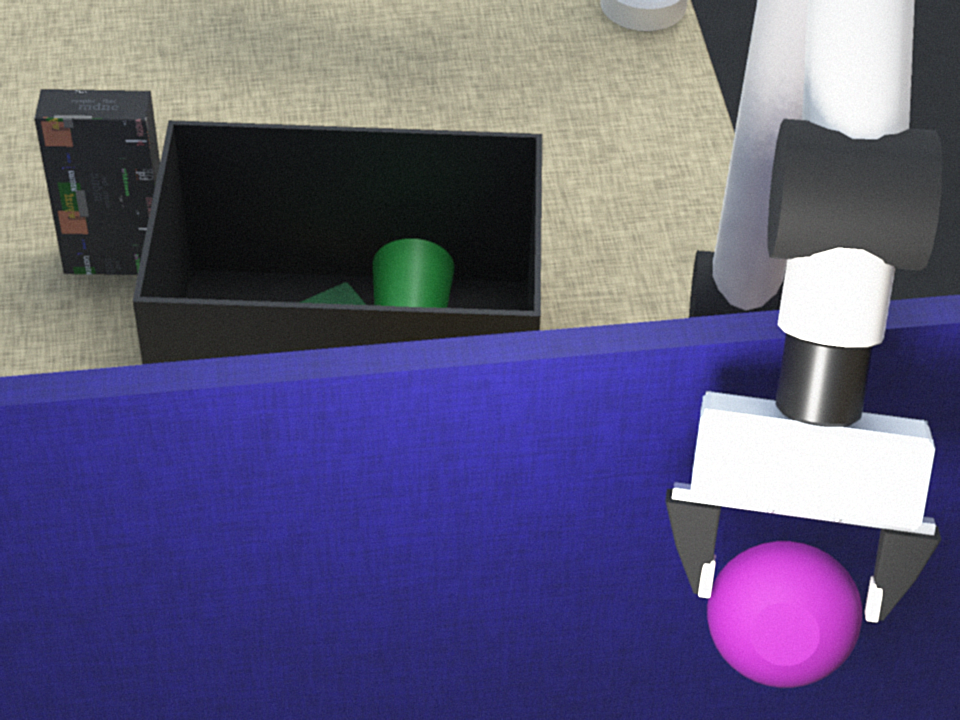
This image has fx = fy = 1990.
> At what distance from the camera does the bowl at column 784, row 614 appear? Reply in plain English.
By my estimate, the bowl at column 784, row 614 is 1.03 m from the camera.
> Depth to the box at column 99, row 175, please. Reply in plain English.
The camera is separated from the box at column 99, row 175 by 1.62 m.
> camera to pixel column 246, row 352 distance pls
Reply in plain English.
The z-distance from the camera to pixel column 246, row 352 is 1.50 m.
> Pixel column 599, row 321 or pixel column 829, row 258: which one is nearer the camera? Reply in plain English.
Pixel column 599, row 321 and pixel column 829, row 258 differ in depth, and the closer of them is pixel column 829, row 258.
